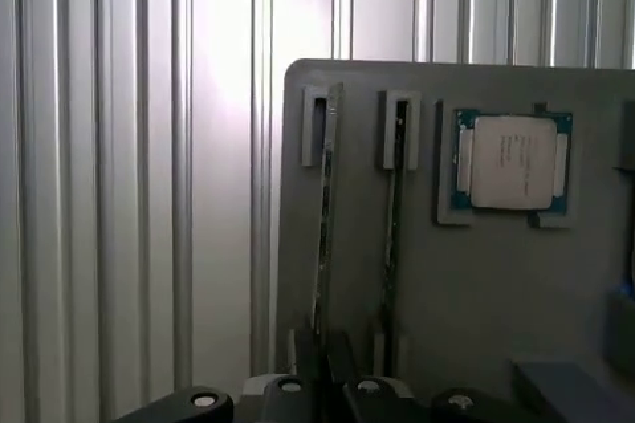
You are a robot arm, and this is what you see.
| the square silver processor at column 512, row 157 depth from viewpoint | 23 cm |
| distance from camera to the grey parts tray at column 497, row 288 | 25 cm |
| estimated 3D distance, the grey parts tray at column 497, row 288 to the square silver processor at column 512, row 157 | 7 cm |
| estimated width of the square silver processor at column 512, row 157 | 5 cm |
